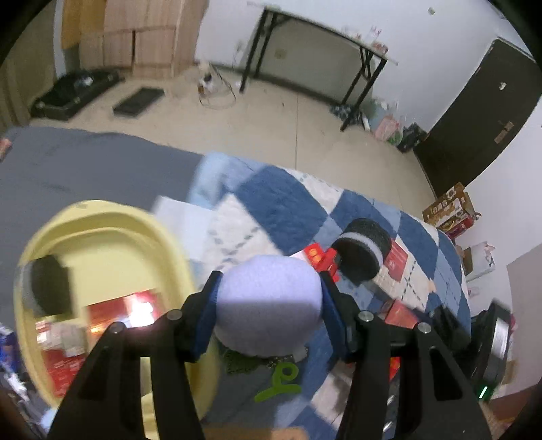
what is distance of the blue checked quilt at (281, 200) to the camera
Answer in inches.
11.4 inches
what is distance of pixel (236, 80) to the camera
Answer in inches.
55.9 inches
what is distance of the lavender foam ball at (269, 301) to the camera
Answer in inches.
3.9 inches
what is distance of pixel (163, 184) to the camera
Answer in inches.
10.1 inches
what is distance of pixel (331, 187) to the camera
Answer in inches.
13.1 inches
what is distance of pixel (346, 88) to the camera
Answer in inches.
60.2 inches
